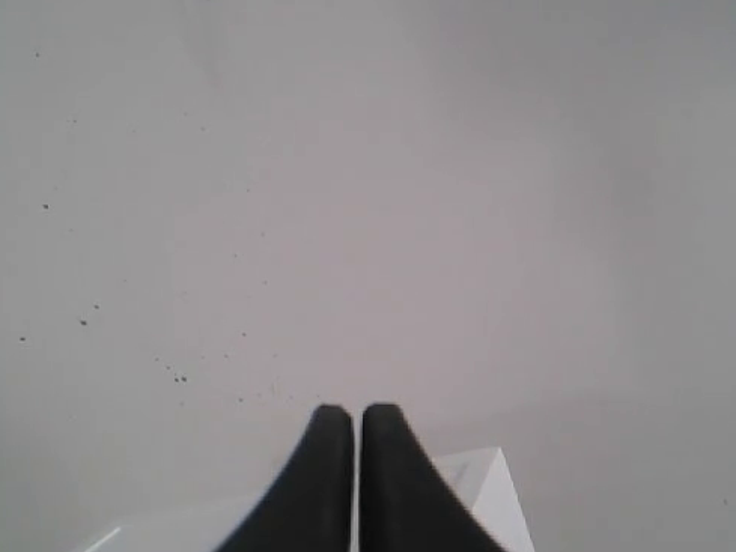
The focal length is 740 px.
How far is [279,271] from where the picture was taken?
0.751m

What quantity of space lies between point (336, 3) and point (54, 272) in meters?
0.446

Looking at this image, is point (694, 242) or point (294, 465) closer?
point (294, 465)

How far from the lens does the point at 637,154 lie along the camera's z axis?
616 millimetres

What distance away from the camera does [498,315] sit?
68.2 cm

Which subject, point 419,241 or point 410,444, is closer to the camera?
point 410,444

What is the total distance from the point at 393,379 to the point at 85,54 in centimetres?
46.9

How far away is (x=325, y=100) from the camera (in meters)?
0.700

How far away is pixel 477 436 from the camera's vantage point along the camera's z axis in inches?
27.94

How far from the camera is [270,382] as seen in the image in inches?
30.66

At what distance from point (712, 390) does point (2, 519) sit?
83.3 cm

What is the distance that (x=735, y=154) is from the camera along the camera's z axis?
0.592 metres

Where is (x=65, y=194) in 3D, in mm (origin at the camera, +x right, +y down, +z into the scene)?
(-335, -90, 824)

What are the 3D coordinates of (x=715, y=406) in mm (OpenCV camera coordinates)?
(292, 110, 632)

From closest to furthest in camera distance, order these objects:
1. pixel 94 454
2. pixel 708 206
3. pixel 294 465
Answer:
pixel 294 465 → pixel 708 206 → pixel 94 454

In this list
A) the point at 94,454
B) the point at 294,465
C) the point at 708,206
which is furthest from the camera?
the point at 94,454

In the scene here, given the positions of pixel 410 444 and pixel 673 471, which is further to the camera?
pixel 673 471

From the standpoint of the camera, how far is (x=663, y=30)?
594mm

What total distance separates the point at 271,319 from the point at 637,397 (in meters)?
0.357

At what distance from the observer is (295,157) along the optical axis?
28.41 inches

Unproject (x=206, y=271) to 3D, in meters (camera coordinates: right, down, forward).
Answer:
(-0.170, -0.005, 0.782)

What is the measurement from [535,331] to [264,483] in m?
0.339

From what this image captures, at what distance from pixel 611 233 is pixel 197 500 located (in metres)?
0.529
